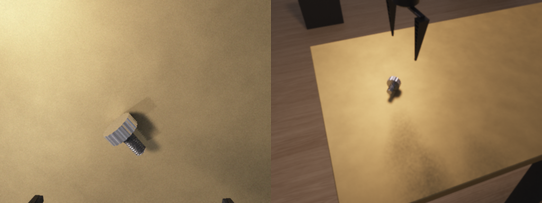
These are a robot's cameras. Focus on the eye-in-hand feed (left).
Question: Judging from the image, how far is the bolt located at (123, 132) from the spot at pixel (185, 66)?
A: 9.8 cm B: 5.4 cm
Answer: A

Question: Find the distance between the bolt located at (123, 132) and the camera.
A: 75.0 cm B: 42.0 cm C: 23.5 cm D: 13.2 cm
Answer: C

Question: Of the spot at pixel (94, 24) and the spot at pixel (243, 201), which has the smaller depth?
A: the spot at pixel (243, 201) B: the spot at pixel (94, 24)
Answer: B

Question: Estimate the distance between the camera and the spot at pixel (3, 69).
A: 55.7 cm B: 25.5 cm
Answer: B

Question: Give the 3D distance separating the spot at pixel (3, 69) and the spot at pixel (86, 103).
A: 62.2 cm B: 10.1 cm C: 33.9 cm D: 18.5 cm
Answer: B

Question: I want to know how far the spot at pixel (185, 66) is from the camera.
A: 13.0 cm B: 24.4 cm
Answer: B

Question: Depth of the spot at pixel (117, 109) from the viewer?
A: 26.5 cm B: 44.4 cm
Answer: A

